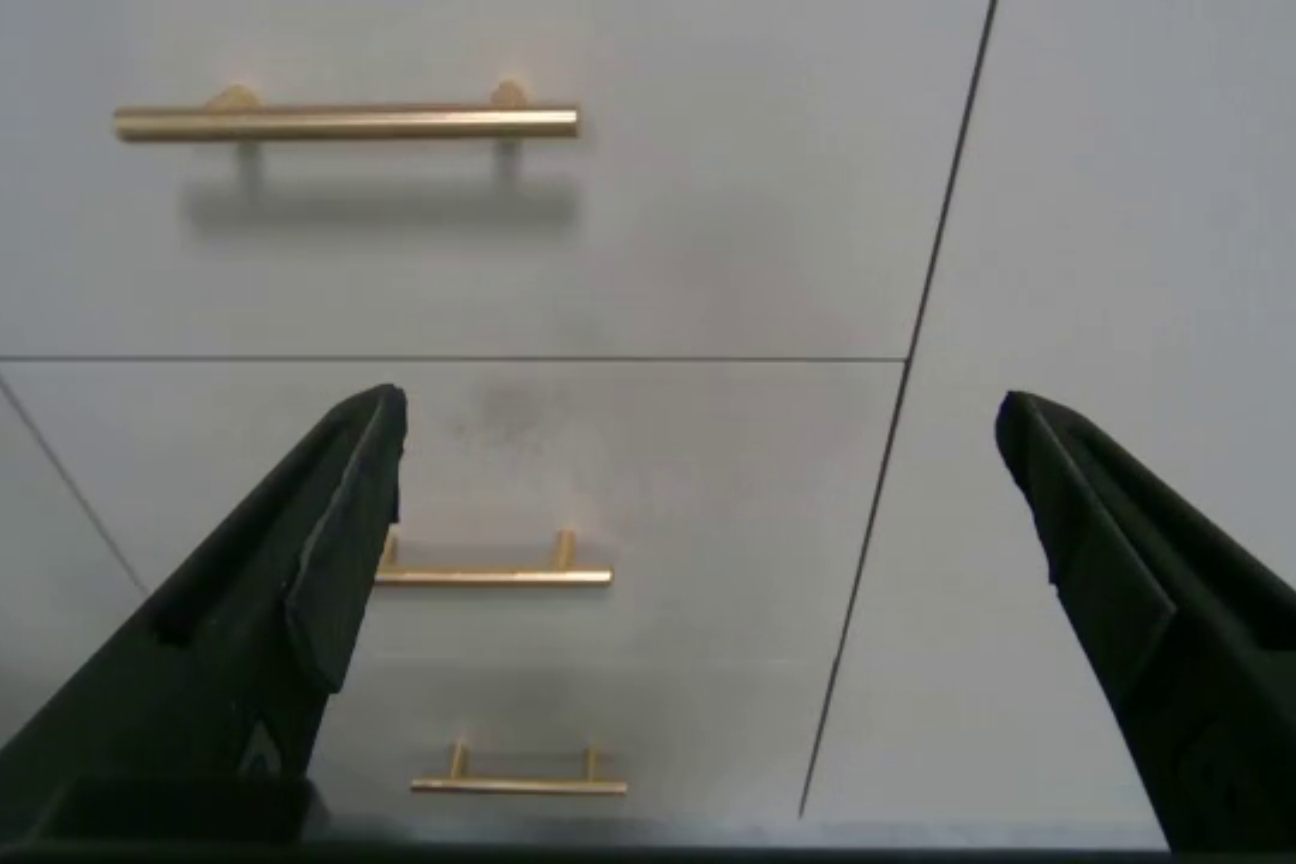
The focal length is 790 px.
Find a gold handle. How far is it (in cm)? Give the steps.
Pixel: (238, 121)
Edges: (113, 114), (577, 109)
Span in pixels = sqrt((577 - 113)**2 + (114 - 109)**2) = 464 px
Physical span ~ 15.4 cm
Distance from the camera = focal length * physical span / span in pixels = 790 * 15.4 / 464 = 26.2 cm
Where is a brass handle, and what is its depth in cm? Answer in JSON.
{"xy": [560, 574], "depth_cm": 43.4}
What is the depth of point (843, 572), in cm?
48.1
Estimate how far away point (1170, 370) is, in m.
0.39
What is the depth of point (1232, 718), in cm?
7.7
